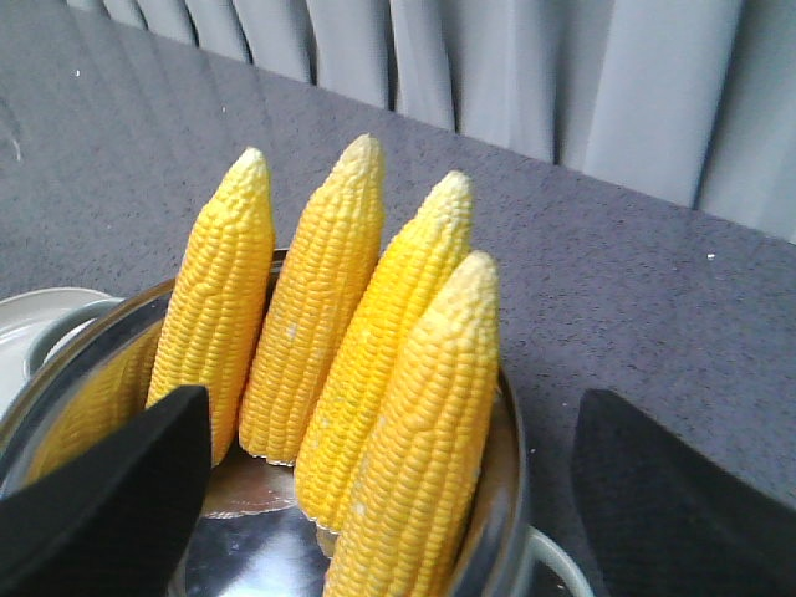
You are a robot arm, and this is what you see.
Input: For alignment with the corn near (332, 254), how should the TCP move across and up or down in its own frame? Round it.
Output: left: 3 centimetres and down: 2 centimetres
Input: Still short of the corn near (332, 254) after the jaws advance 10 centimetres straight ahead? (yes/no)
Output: yes
